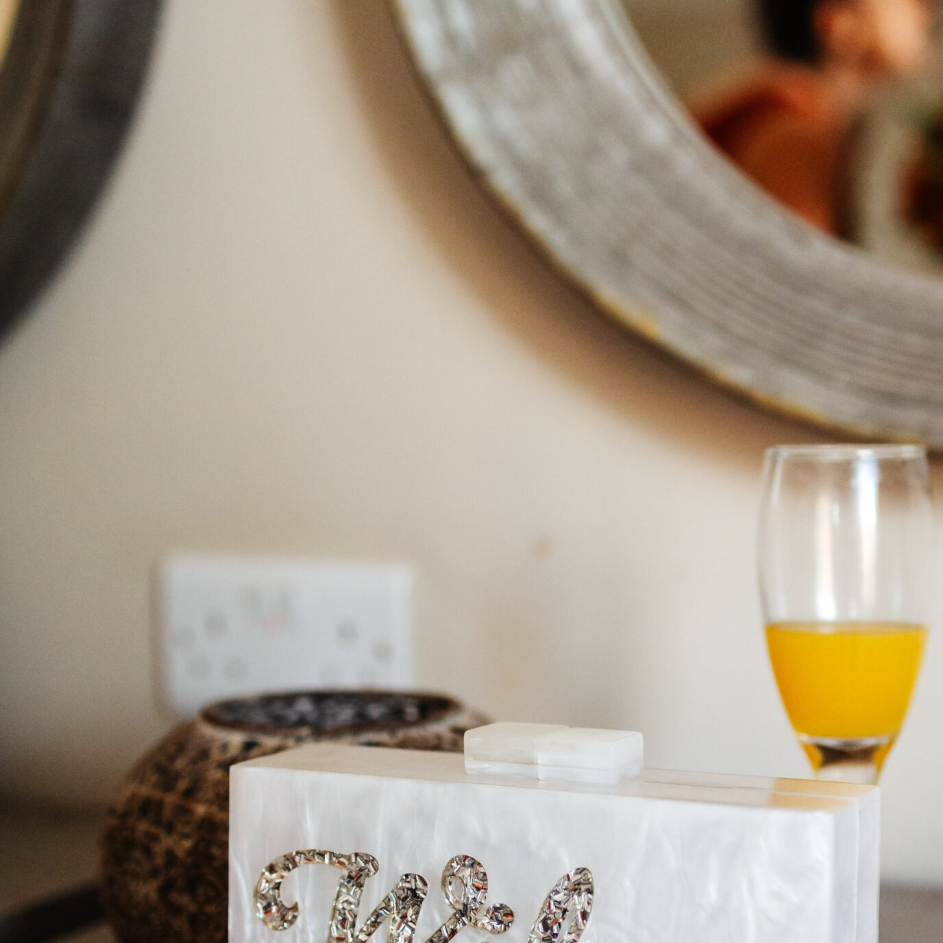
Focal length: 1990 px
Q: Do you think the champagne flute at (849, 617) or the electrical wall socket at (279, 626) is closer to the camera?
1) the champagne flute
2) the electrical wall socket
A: 1
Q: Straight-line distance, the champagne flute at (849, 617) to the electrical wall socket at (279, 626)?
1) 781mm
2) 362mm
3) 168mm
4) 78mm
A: 2
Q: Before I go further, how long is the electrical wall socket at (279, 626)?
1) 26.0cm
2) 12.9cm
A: 2
